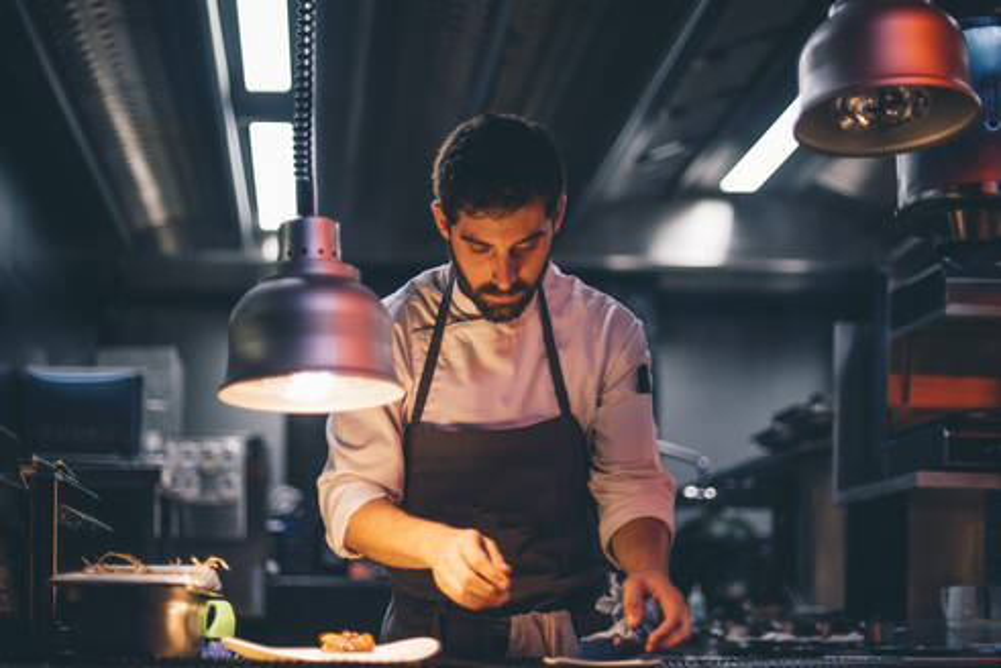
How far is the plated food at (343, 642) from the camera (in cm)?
139.8
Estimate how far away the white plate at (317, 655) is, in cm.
132.6
